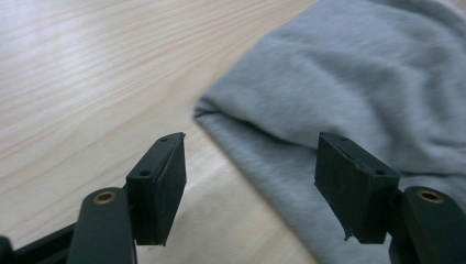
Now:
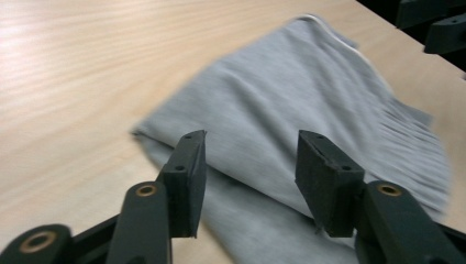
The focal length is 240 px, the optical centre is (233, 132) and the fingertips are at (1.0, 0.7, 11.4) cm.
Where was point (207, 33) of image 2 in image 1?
[261, 5]
